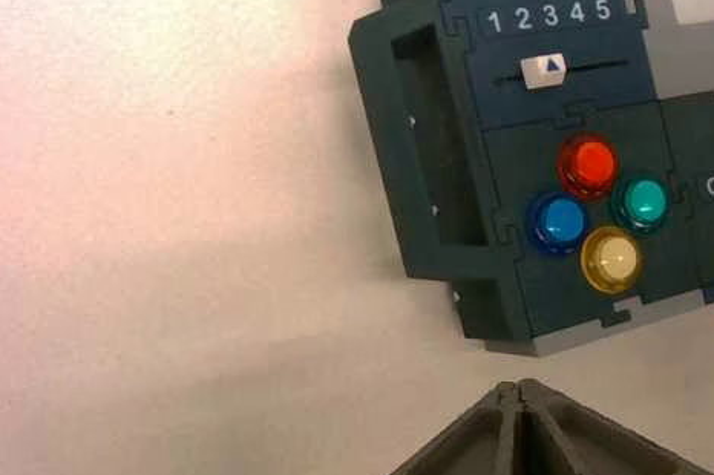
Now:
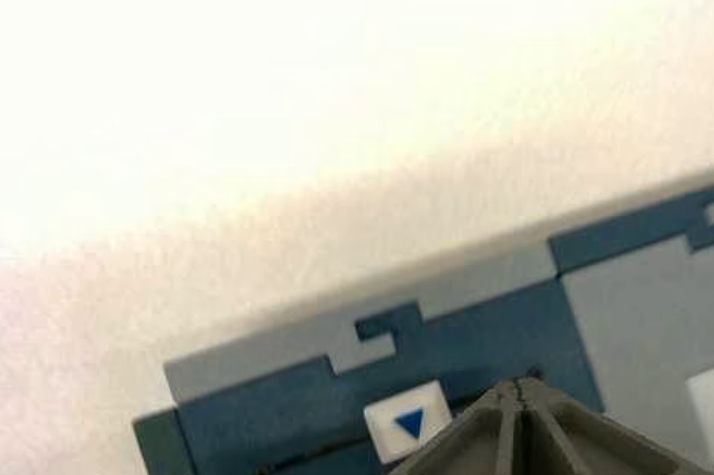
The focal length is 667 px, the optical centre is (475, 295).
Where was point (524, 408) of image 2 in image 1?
on the gripper
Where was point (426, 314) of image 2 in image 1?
out of view
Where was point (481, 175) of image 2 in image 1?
out of view
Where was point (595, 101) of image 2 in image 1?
out of view
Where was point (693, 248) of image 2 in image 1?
out of view
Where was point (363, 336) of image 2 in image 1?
out of view
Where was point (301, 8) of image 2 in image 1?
out of view
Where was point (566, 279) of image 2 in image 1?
out of view
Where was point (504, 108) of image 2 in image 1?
out of view
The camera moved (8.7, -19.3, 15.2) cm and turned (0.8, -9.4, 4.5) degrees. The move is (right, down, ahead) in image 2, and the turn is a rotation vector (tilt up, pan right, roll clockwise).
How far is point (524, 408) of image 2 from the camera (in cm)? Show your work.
Same point in image 1: it moves with the camera, so can't triangulate
Estimated depth: about 12.1 cm
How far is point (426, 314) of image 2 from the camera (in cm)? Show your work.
Same point in image 1: out of view, so can't triangulate
Estimated depth: about 16.6 cm
